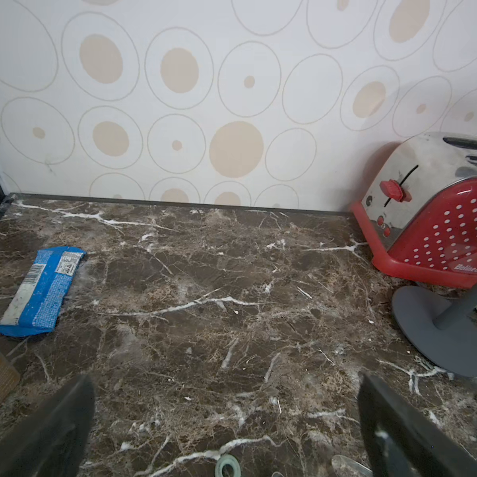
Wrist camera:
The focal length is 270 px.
### If this photo were flipped vertically, which side would the blue wrapper be on, right or left?
left

### After the wrist spins the camera 360 degrees about its viewing axis, where does the blue wrapper appear, left or right?
left

